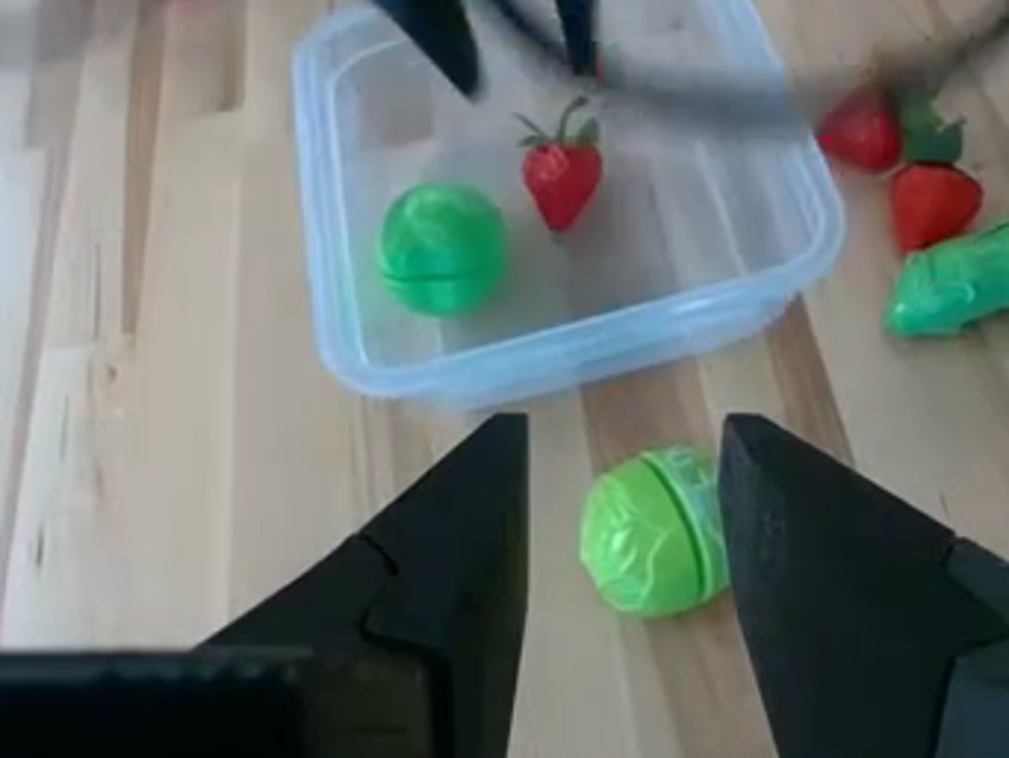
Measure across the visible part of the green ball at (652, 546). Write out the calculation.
Actual size ≈ 4.9 cm
Endpoints: (641, 453), (660, 614)
Size in the image = √((660 − 641)² + (614 − 453)²) = 162 px
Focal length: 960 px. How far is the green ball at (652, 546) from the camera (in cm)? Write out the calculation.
Distance = focal length × actual size ÷ size in the image = 960 × 4.9 ÷ 162 = 29.0 cm
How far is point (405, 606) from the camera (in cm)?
6.3
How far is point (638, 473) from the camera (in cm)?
30.2
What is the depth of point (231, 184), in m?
0.437
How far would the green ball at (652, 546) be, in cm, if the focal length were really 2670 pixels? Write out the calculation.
Distance = focal length × actual size ÷ size in the image = 2670 × 4.9 ÷ 162 = 80.8 cm
